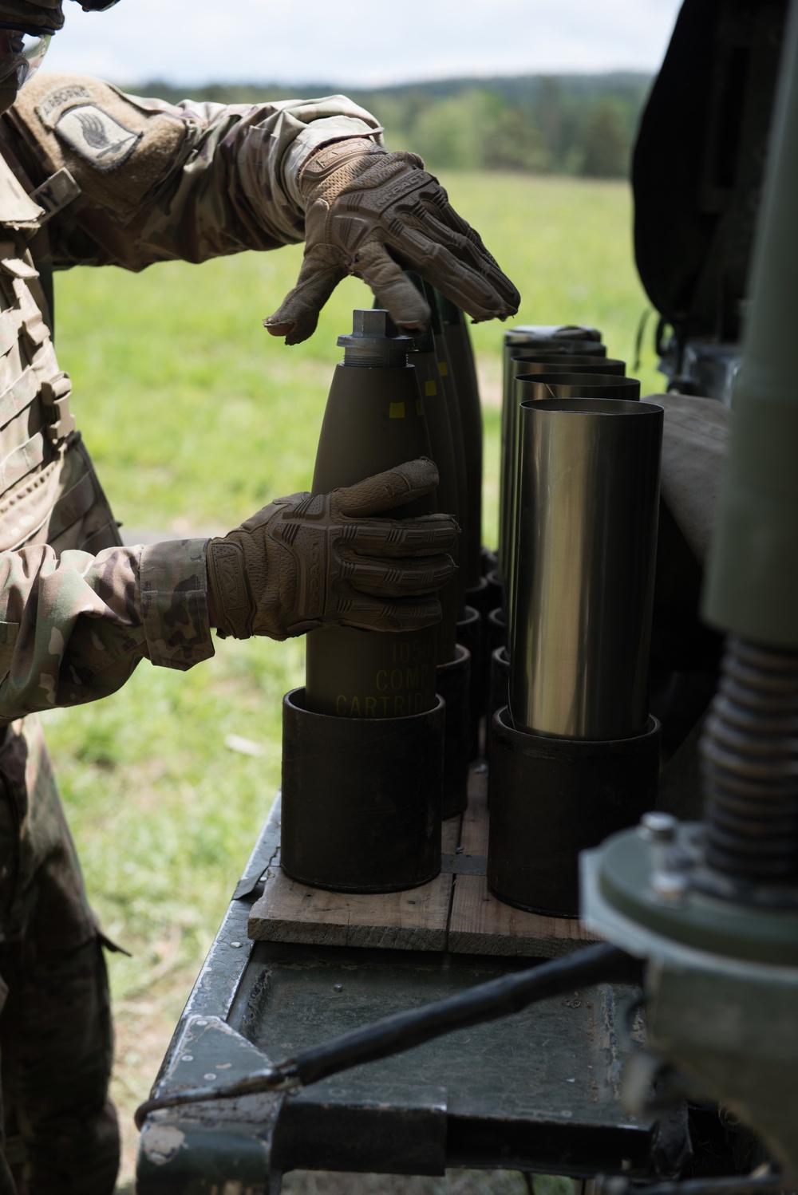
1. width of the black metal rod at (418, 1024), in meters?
0.021
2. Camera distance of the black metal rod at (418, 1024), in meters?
1.182
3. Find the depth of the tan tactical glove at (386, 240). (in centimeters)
156.1
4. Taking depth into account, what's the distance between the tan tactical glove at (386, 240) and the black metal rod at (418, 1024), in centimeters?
67.9
